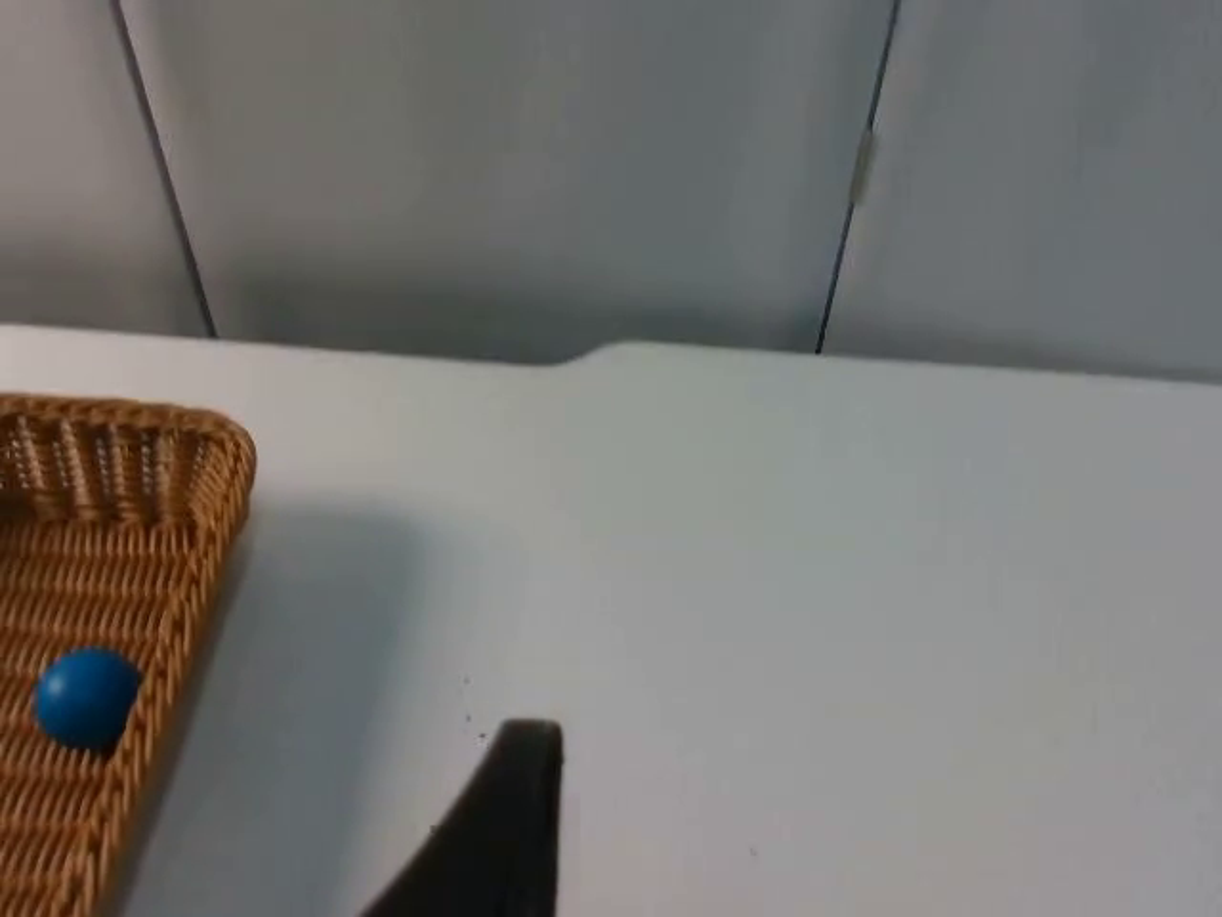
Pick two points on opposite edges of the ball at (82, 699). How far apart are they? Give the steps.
Actual size ≈ 4.2 cm
Opposite edges: (69, 748), (97, 649)
Size in pixels = √((97 - 69)² + (748 - 649)²) = 103 px
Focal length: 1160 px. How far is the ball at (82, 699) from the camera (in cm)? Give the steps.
Depth = focal length · actual size / size in pixels = 1160 · 4.2 / 103 = 47.3 cm
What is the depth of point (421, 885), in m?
0.08
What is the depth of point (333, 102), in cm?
65.0
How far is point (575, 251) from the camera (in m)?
0.71
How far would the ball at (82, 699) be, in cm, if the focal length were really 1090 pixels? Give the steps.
Depth = focal length · actual size / size in pixels = 1090 · 4.2 / 103 = 44.4 cm
